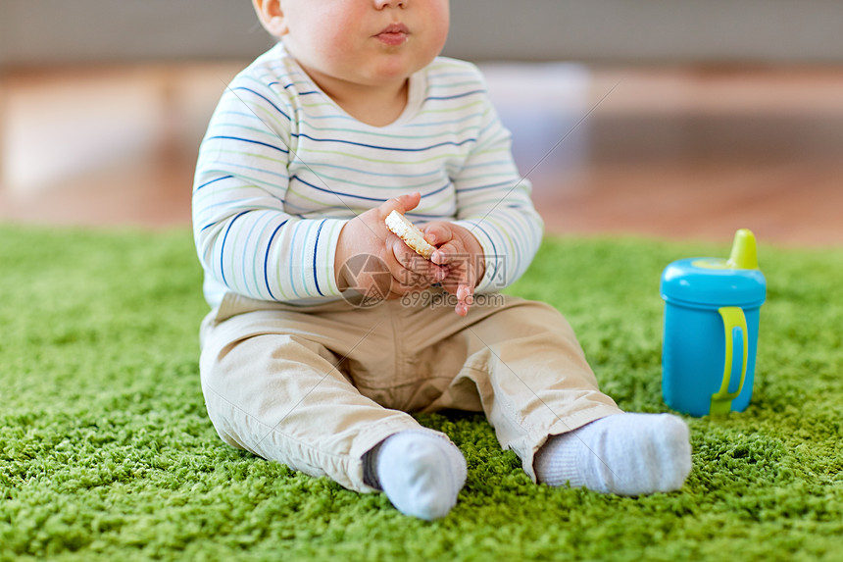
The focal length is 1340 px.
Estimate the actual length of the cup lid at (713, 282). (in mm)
Around 87 mm.
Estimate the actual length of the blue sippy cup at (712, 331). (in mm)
Around 158 mm.
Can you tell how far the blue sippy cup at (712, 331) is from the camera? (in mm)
Around 1115 mm.
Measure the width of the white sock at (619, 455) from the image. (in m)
Around 0.058 m.
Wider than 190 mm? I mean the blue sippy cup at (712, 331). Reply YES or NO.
NO.
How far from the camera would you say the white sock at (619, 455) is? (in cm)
Around 95.6 cm.
